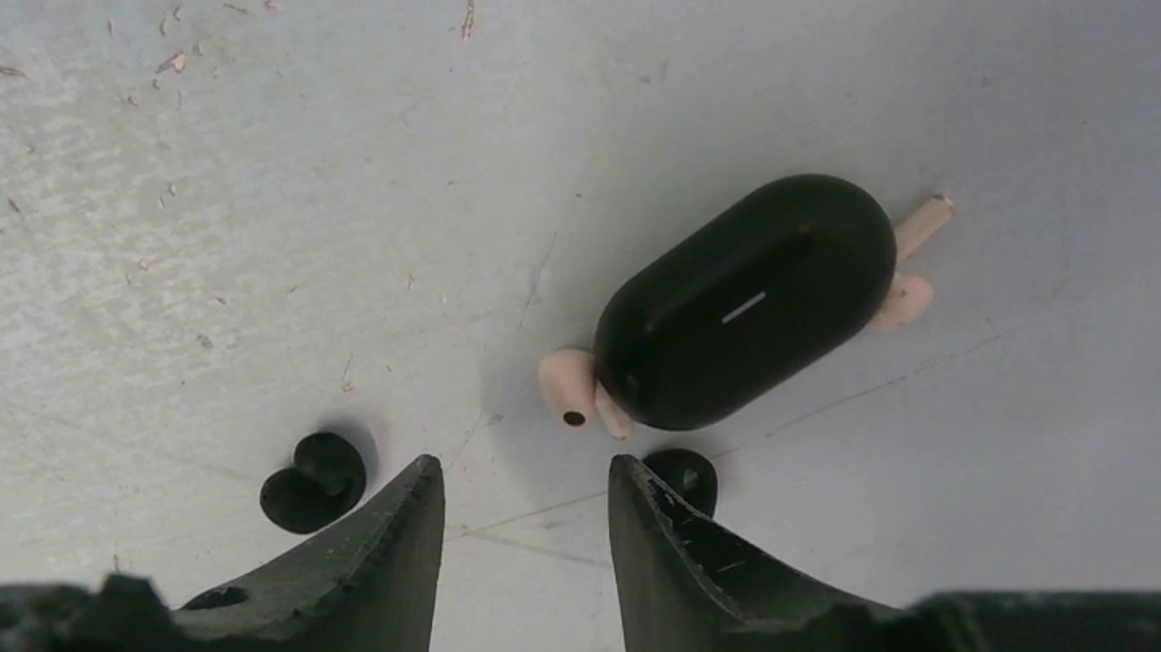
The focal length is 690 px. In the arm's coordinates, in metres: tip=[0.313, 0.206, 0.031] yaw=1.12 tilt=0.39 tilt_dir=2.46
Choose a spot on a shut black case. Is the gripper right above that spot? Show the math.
Shut black case: pixel (745, 303)
Where the gripper would land: (513, 408)
Gap right in the picture ≈ 0.045 m
Gap up in the picture ≈ 0.035 m
Picture right, in the arm's axes = (cos(yaw), sin(yaw)) = (cos(1.12), sin(1.12)) = (0.436, 0.900)
Picture up, in the arm's axes = (-sin(yaw), cos(yaw)) = (-0.900, 0.436)
Move = gap right · picture right + gap up · picture up = 0.045 · (0.436, 0.900) + 0.035 · (-0.900, 0.436) = (-0.012, 0.056) m
Goal = tip + move = (0.313, 0.206) + (-0.012, 0.056) = (0.301, 0.262) m
Length of the move = √((-0.012)² + 0.056²) = 0.057 m
Lined up (within 0.02 m)? 0.057 ≥ 0.02, so no
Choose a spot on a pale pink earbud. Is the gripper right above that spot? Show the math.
Pale pink earbud: pixel (570, 388)
Where the gripper would land: (513, 408)
Gap right in the picture ≈ 0.012 m
Gap up in the picture ≈ 0.012 m
Picture right, in the arm's axes = (cos(yaw), sin(yaw)) = (cos(1.12), sin(1.12)) = (0.436, 0.900)
Picture up, in the arm's axes = (-sin(yaw), cos(yaw)) = (-0.900, 0.436)
Move = gap right · picture right + gap up · picture up = 0.012 · (0.436, 0.900) + 0.012 · (-0.900, 0.436) = (-0.006, 0.016) m
Goal = tip + move = (0.313, 0.206) + (-0.006, 0.016) = (0.307, 0.222) m
Length of the move = √((-0.006)² + 0.016²) = 0.017 m
Lined up (within 0.02 m)? 0.017 < 0.02, so yes
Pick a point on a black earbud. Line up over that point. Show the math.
Black earbud: pixel (311, 482)
Where the gripper would land: (513, 408)
Gap right in the picture ≈ -0.050 m
Gap up in the picture ≈ -0.014 m
Picture right, in the arm's axes = (cos(yaw), sin(yaw)) = (cos(1.12), sin(1.12)) = (0.436, 0.900)
Picture up, in the arm's axes = (-sin(yaw), cos(yaw)) = (-0.900, 0.436)
Move = gap right · picture right + gap up · picture up = -0.050 · (0.436, 0.900) + (-0.014) · (-0.900, 0.436) = (-0.009, -0.051) m
Goal = tip + move = (0.313, 0.206) + (-0.009, -0.051) = (0.304, 0.155) m
Length of the move = √((-0.009)² + (-0.051)²) = 0.052 m
Lined up to begin with (within 0.02 m)? 0.052 ≥ 0.02, so no
